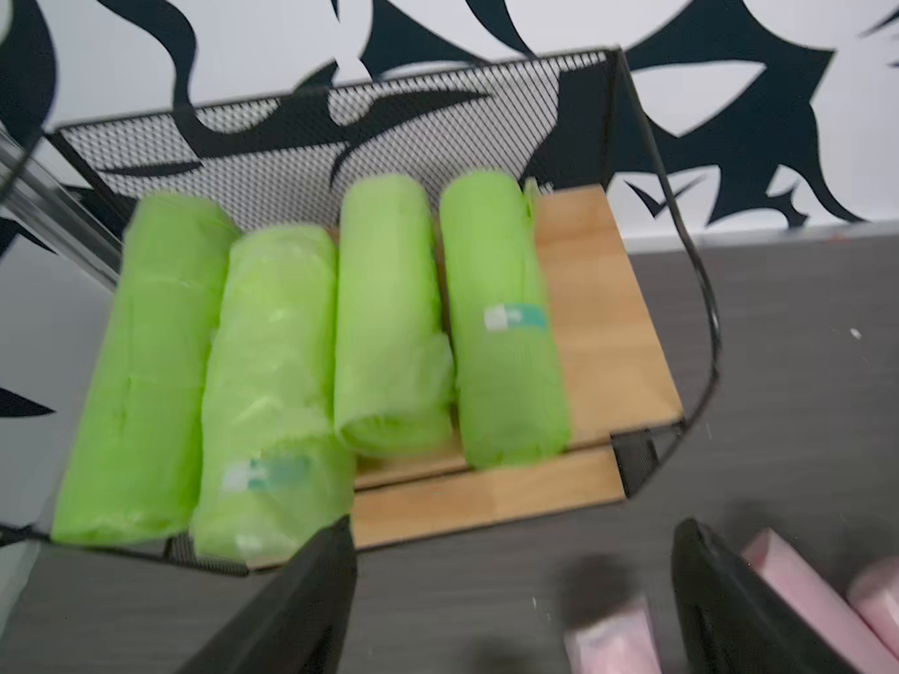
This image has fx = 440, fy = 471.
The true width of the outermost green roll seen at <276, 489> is 5.2 cm.
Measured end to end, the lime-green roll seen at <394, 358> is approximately 13.4 cm.
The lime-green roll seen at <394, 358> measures 4.4 cm across.
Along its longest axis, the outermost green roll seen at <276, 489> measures 13.5 cm.
